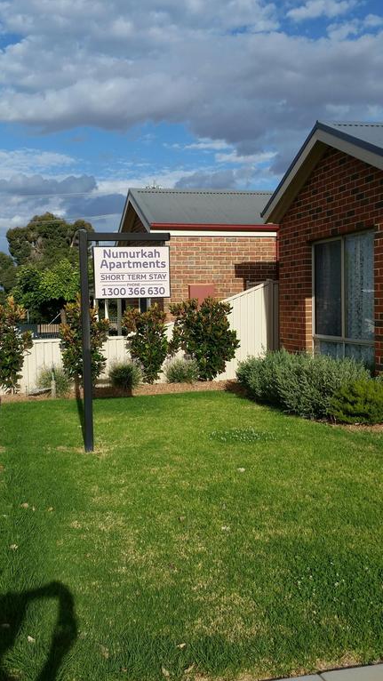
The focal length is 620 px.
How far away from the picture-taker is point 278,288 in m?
12.9

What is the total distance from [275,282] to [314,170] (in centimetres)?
286

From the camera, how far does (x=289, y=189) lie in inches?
441

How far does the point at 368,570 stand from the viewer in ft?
12.7

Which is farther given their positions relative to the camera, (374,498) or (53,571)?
(374,498)

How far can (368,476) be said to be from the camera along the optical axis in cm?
580

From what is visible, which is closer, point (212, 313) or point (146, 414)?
point (146, 414)

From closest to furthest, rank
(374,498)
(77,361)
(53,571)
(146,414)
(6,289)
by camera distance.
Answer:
(53,571) < (374,498) < (146,414) < (77,361) < (6,289)

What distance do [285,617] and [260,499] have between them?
191 centimetres

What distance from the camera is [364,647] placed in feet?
10.1

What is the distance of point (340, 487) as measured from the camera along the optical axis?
217 inches

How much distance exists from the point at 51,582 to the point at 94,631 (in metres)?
0.68

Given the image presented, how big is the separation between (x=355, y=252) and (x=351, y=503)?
543 cm

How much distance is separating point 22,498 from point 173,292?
975 cm

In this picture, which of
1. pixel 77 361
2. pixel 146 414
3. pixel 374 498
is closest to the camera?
pixel 374 498

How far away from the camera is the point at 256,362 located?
33.9 feet

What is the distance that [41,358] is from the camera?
11.8m

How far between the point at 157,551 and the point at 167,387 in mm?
7700

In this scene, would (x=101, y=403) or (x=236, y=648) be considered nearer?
(x=236, y=648)

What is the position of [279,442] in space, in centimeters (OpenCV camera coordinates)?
(103, 119, 724)

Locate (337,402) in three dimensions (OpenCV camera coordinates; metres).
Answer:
(1.88, 0.80, 8.00)

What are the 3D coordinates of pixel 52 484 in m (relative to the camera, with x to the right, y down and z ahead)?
(-1.32, 1.37, 5.88)

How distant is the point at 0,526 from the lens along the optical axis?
15.8 feet
